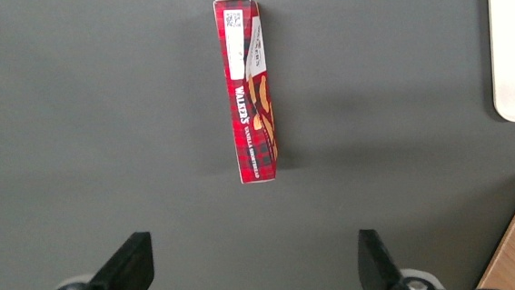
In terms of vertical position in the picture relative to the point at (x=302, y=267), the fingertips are further up.
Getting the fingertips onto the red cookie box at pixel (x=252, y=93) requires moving 1.7 cm to the left, 4.2 cm up and 25.3 cm forward.
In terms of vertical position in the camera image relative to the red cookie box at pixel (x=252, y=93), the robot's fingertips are further down.
